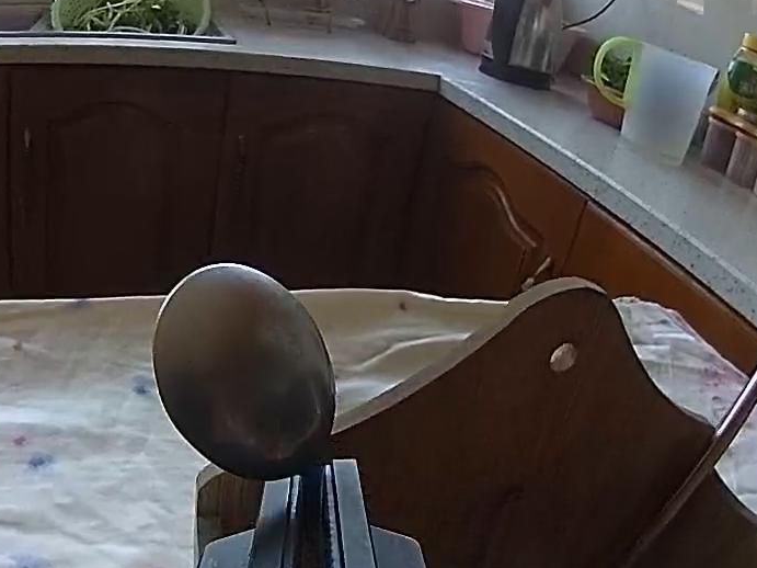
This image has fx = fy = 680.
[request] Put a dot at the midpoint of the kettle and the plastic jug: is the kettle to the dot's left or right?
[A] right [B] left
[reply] B
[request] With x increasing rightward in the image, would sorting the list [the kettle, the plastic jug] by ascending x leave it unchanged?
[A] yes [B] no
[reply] A
